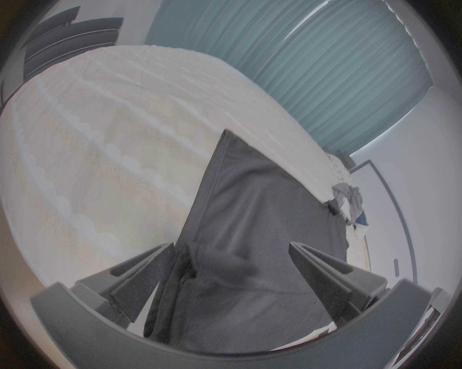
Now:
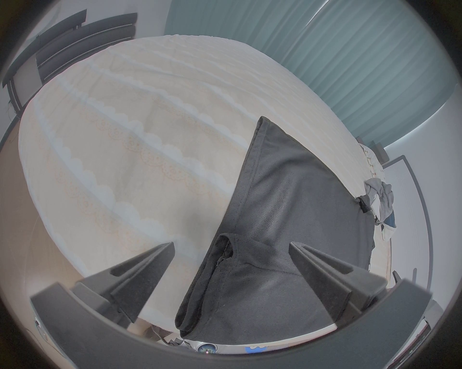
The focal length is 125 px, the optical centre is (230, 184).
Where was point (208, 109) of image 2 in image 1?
[171, 122]
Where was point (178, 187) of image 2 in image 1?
[134, 199]
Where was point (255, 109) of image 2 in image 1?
[219, 122]
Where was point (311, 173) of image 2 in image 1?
[275, 182]
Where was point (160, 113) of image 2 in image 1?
[122, 125]
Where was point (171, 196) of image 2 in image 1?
[127, 209]
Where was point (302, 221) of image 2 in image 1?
[268, 230]
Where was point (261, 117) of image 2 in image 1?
[225, 130]
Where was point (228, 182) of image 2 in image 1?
[187, 193]
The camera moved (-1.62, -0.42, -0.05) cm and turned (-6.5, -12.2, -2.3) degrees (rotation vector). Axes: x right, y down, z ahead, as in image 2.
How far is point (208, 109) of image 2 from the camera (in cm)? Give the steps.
Same point in image 1: (171, 122)
Lens distortion: too large to triangulate
Depth by eye ≈ 17.5 cm
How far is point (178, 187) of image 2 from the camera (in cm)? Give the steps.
Same point in image 1: (134, 199)
Lens distortion: too large to triangulate
Depth by eye ≈ 12.0 cm
